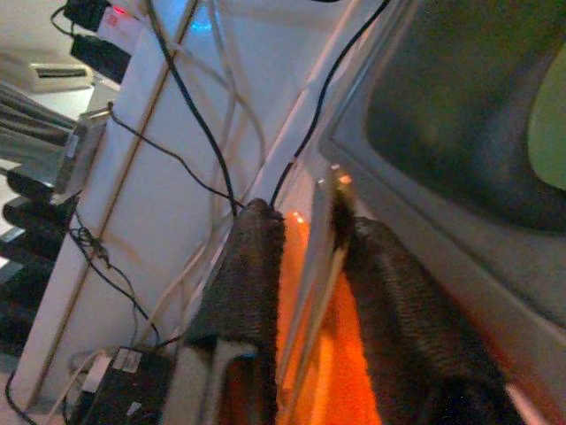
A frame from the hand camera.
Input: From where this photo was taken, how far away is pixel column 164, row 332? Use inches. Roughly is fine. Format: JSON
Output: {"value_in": 23}
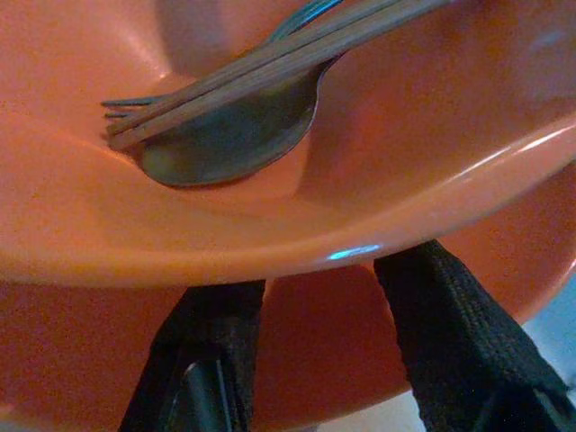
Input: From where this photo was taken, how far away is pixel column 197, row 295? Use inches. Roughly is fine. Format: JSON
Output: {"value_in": 3}
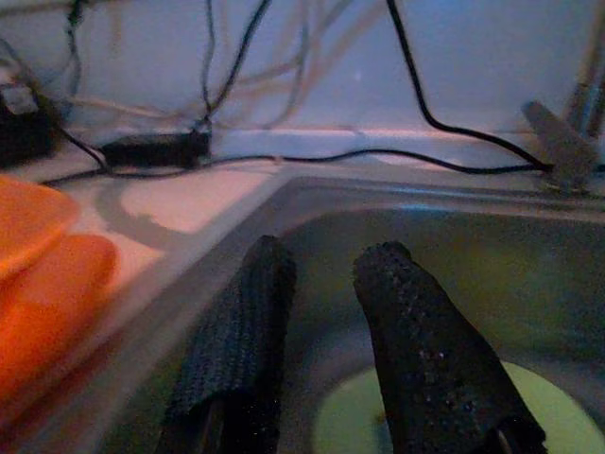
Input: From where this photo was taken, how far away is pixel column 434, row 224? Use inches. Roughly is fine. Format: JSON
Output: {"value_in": 13}
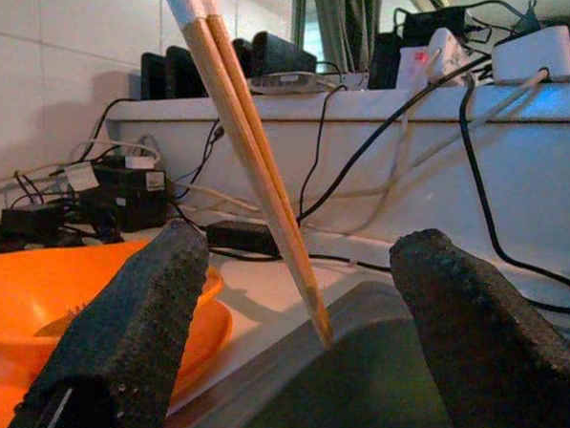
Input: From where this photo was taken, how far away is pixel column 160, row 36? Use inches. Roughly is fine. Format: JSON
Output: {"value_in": 36}
